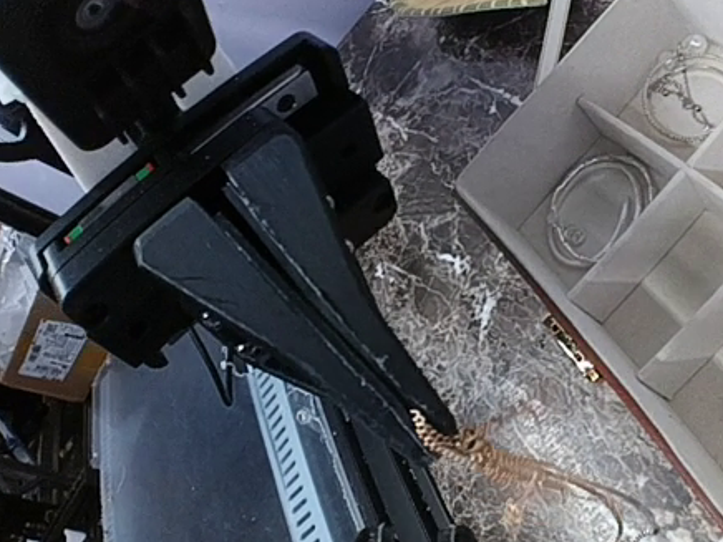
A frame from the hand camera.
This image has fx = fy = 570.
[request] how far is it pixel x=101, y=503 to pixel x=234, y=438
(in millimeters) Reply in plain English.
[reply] Straight-line distance, pixel x=101, y=503 to pixel x=234, y=438: 351 millimeters.
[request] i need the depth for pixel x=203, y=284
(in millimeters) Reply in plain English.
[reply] Relative to the camera, pixel x=203, y=284 sits at a depth of 120 millimeters.
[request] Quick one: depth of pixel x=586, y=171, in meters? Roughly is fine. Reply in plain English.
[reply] The estimated depth of pixel x=586, y=171 from the camera is 0.30 meters.
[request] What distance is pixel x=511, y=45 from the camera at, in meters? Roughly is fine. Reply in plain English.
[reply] In this image, the depth of pixel x=511, y=45 is roughly 0.39 meters.
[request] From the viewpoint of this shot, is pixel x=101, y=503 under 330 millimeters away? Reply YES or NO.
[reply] NO
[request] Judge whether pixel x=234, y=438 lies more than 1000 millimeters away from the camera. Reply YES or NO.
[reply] NO
